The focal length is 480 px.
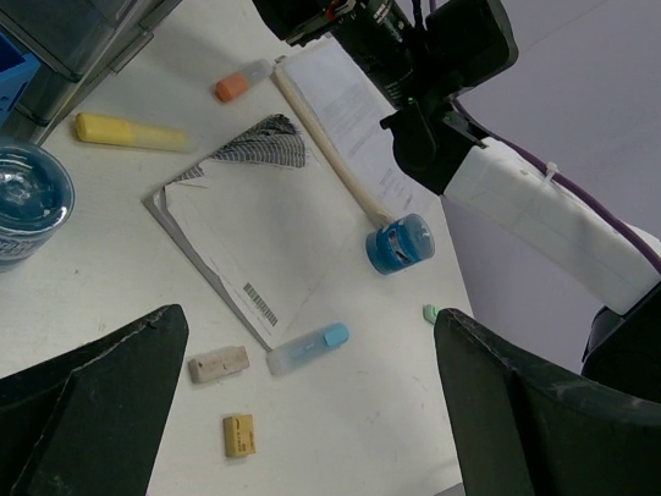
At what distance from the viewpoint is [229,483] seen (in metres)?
0.38

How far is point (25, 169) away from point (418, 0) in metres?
0.32

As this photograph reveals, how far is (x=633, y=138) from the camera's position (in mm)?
778

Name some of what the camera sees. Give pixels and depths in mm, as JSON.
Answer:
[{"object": "light-blue highlighter", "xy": [307, 347], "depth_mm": 490}]

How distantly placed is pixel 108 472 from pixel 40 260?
289 mm

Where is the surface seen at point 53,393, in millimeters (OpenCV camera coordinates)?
(-47, 25, 80)

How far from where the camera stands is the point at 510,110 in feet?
3.02

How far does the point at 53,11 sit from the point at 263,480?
1.217 feet

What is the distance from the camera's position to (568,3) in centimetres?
84.3

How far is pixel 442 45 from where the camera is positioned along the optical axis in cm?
39.6

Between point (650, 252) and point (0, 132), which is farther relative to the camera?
point (650, 252)

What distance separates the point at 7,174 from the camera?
10.61 inches

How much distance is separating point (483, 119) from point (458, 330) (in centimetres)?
91.7

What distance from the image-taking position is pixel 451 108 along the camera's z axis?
437 millimetres

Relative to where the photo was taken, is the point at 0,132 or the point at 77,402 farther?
the point at 0,132

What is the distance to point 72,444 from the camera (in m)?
0.08

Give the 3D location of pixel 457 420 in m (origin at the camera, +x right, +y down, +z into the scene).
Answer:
(0.033, 0.045, 0.123)

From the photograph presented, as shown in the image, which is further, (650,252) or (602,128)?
(602,128)
